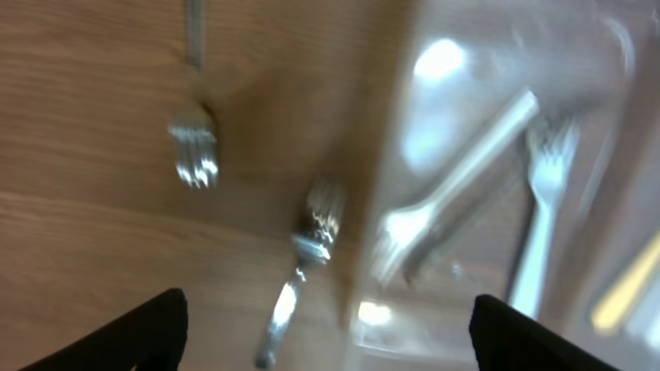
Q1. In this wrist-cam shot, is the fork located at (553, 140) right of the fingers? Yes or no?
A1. yes

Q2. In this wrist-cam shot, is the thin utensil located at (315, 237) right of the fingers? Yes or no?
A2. no

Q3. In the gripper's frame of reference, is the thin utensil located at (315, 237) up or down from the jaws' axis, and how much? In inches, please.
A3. down by 3.1 in

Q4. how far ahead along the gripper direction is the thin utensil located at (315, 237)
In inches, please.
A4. ~5.8 in

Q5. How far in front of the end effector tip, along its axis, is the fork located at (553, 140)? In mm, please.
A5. ~162 mm

